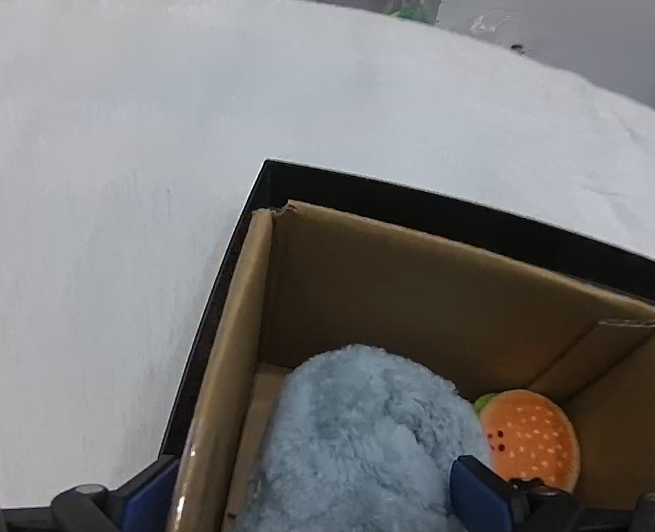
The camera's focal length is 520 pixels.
**Question:** Depth reading at the spot near 14,192? (in meters)
**Answer:** Approximately 0.290 m.

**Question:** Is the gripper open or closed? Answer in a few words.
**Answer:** It is open.

**Question:** Work out how far the box near 449,296 is from the camera's viewpoint. (in meters)
**Answer:** That's 0.173 m.

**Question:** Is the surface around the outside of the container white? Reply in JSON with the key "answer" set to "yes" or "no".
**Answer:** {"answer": "yes"}

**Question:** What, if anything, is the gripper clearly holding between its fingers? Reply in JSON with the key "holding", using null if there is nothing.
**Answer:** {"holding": null}

